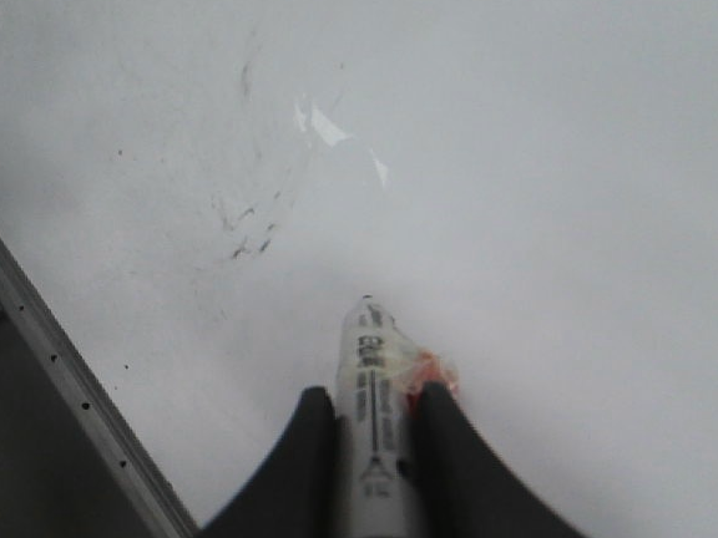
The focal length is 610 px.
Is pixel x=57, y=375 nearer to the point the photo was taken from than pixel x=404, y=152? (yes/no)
no
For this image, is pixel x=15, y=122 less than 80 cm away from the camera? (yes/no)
yes
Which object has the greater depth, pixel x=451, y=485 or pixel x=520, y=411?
pixel x=520, y=411
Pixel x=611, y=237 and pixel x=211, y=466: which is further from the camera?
pixel x=211, y=466
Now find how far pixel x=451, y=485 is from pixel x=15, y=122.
31.4 cm
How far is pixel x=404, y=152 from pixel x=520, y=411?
8.9 cm
